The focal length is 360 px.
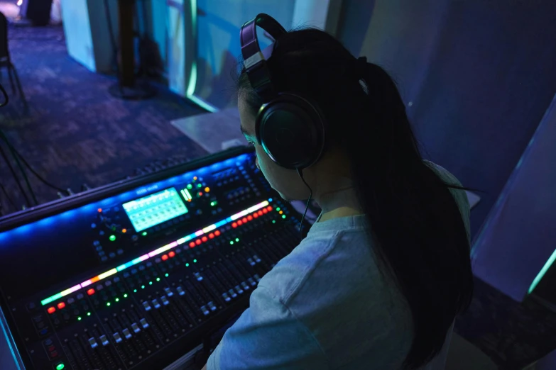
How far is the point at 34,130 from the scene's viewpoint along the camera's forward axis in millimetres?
2949

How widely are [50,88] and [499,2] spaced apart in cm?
386

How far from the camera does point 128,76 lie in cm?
385

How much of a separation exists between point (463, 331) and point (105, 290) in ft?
5.52

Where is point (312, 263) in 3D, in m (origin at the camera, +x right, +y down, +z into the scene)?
(0.05, 0.11, 0.50)

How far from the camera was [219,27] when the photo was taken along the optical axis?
128 inches

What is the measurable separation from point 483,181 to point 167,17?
338 centimetres

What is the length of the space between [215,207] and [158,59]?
376 cm

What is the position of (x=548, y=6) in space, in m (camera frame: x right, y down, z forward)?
(1.03, -0.68, 1.38)

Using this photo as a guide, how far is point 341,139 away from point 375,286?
0.22 m

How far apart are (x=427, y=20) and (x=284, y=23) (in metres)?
1.24

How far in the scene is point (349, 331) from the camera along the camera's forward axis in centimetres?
49

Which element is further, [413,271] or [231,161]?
[231,161]

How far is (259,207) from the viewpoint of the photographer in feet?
3.39

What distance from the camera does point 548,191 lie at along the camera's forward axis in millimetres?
1593

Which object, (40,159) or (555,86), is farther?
(40,159)

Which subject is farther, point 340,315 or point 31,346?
point 31,346

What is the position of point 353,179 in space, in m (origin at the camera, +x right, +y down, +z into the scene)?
(0.12, -0.01, 0.56)

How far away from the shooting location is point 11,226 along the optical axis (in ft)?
2.35

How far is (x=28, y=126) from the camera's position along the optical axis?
2990 millimetres

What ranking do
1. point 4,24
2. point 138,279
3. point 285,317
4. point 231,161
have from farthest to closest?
point 4,24
point 231,161
point 138,279
point 285,317

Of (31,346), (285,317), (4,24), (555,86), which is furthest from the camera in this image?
(4,24)

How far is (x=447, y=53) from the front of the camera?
168 centimetres
